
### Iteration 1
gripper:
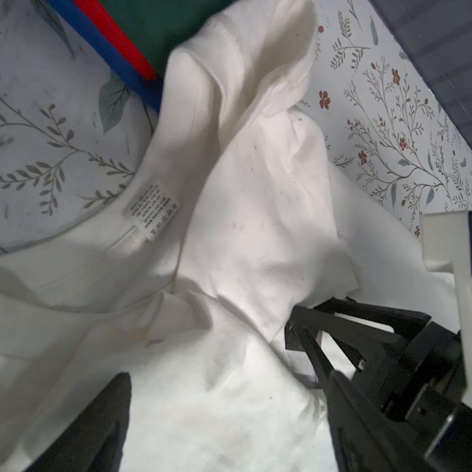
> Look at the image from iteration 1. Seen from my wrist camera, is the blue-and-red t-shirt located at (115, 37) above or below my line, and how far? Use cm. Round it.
Up by 11 centimetres.

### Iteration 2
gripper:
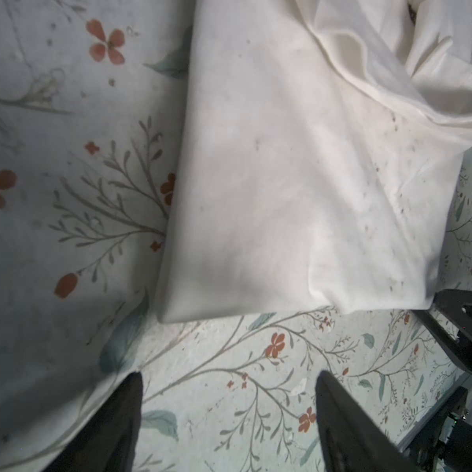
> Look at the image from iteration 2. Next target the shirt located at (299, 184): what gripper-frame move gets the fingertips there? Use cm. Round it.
Right by 3 centimetres, up by 6 centimetres and forward by 5 centimetres.
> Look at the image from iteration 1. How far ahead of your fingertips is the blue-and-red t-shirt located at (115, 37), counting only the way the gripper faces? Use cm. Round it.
10 centimetres.
